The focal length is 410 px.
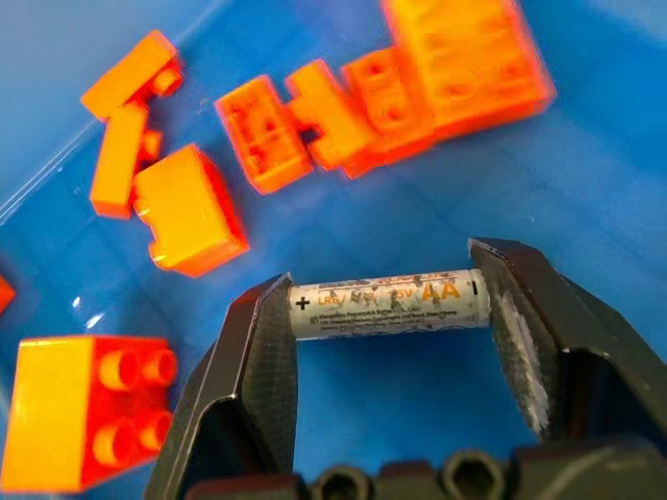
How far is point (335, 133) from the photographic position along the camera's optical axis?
11.0cm

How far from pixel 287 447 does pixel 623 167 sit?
4.33 inches

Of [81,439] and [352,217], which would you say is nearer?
[81,439]

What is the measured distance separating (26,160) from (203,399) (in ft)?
0.419

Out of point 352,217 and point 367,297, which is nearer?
point 367,297

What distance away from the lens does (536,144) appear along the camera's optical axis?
114mm

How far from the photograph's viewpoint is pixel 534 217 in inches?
4.33

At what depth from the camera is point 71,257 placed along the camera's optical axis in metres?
0.134

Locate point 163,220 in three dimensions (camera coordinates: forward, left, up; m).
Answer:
(0.111, 0.045, 0.008)

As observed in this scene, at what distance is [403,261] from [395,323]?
0.072ft

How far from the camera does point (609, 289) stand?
10.2cm

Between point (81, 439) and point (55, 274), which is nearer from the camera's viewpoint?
point (81, 439)

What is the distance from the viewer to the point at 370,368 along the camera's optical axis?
0.106 meters

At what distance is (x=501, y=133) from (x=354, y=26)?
0.060 m

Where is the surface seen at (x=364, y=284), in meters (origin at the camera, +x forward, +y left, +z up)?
(0.098, -0.008, -0.008)

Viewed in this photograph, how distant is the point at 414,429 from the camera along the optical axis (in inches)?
3.88

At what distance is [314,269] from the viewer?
116 mm

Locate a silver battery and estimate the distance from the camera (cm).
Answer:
(389, 305), 9.4 cm
